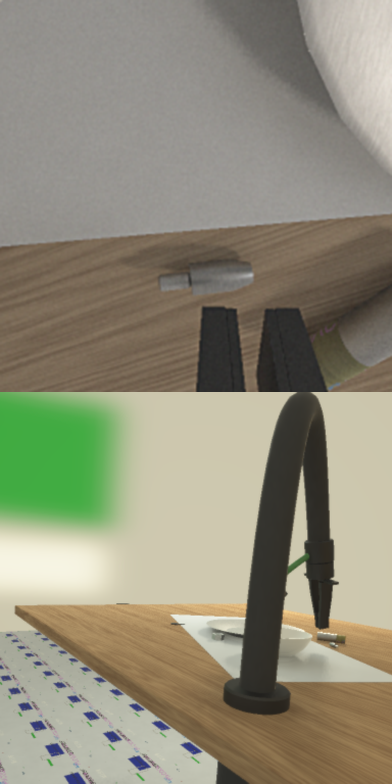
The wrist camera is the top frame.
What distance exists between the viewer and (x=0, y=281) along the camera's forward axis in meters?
0.193

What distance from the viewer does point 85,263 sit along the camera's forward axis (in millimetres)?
191

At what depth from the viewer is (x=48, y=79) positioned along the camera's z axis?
134 mm

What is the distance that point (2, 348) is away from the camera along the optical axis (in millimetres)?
225
